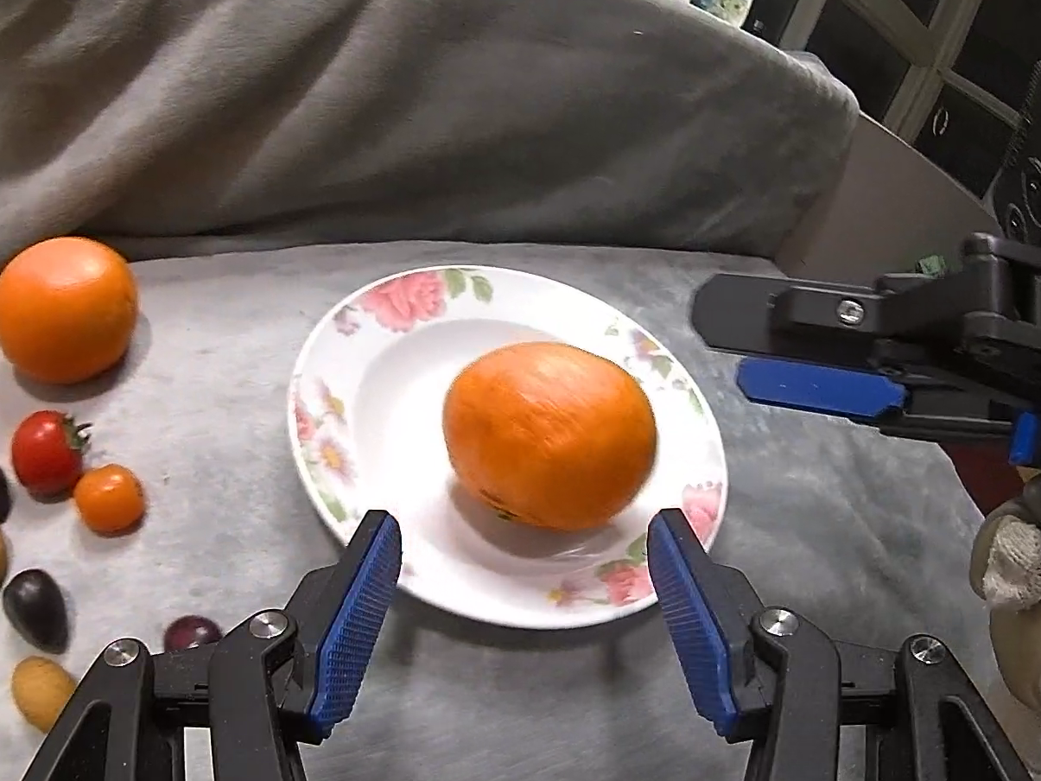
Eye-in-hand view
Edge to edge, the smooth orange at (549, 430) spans 6.8 cm.
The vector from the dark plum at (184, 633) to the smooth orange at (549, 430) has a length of 12.7 cm.
